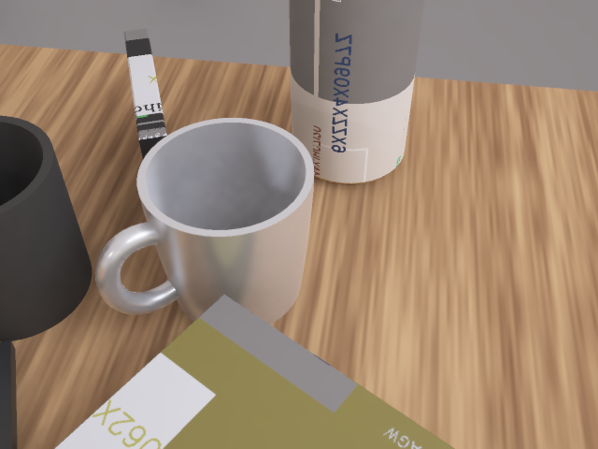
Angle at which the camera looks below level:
46°
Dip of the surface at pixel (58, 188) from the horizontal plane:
90°
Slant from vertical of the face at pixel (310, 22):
0°
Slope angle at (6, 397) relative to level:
2°
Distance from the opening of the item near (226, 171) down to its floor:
63 millimeters
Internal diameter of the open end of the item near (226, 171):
67 millimeters
